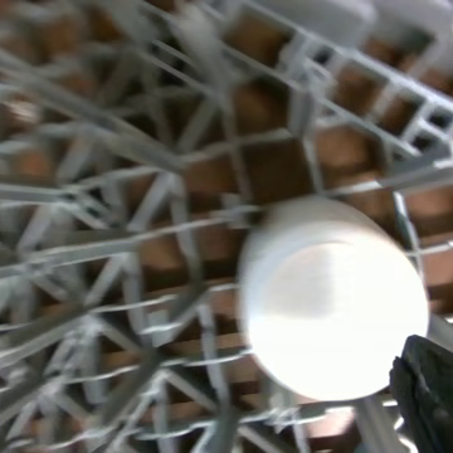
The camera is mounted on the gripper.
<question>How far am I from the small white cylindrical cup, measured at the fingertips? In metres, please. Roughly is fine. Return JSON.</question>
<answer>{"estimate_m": 0.06}</answer>
